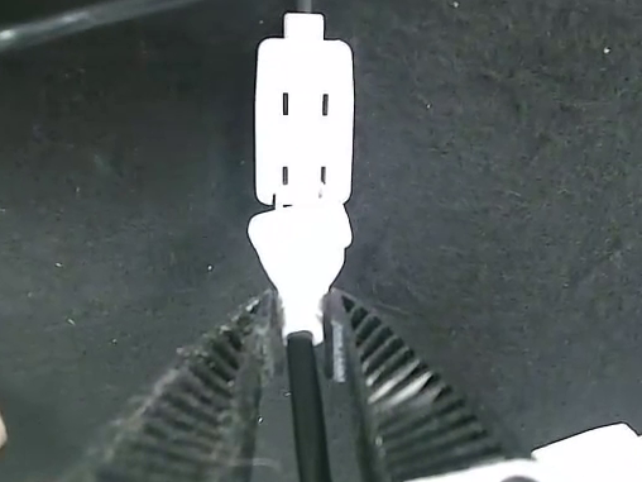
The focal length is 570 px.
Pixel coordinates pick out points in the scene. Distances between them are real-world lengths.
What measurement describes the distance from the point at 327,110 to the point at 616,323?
163 millimetres

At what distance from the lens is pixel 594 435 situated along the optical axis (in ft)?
0.885

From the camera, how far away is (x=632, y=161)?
8.53 inches

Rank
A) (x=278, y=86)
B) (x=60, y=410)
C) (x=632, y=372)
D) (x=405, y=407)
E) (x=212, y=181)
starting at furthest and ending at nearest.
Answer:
(x=632, y=372)
(x=60, y=410)
(x=212, y=181)
(x=278, y=86)
(x=405, y=407)

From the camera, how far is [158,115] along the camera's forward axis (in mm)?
185

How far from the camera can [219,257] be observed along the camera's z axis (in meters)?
0.207

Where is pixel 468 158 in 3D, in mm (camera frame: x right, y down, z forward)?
(53, -30, 206)

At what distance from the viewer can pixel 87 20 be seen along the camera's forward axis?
0.562ft

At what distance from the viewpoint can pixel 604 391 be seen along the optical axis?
26.2 centimetres

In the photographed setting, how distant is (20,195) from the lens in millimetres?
189

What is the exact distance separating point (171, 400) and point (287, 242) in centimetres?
5.4

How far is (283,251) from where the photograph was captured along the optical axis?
14.1 centimetres

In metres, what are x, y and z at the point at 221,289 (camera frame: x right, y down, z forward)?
(-0.036, 0.018, 0.212)

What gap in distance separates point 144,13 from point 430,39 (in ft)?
0.293

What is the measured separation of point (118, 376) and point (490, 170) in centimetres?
15.9

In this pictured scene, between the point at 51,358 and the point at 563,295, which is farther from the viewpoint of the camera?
the point at 563,295

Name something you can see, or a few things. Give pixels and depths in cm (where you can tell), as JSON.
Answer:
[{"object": "plug cord", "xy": [308, 444]}, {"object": "white outlet", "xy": [303, 117], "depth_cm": 17.5}, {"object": "white plug", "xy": [301, 244], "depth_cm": 14.1}]

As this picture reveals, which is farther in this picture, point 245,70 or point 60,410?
point 60,410
